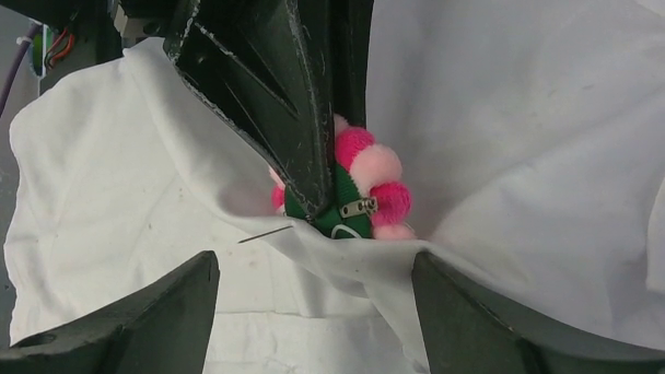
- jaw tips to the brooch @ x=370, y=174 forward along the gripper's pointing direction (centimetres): 1.9
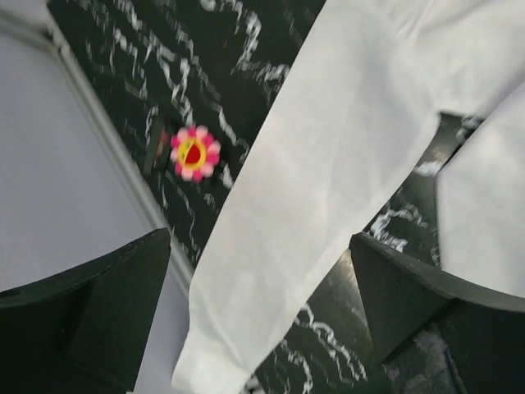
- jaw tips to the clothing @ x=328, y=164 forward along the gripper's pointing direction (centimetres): 19.4
